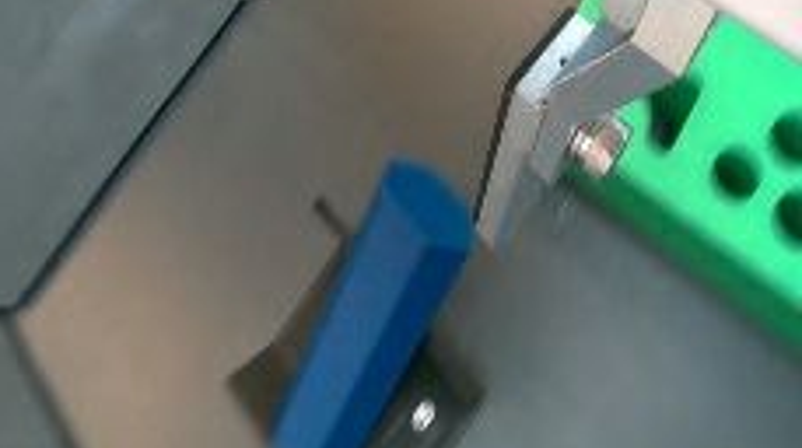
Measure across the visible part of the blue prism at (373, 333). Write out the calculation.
Physical size: about 4.9 cm
Edges: (323, 311), (416, 352)
Size in pixels = sqrt((416 - 323)^2 + (352 - 311)^2) = 102 px
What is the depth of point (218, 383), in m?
0.380
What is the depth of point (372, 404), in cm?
28.7
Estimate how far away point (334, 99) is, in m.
0.406
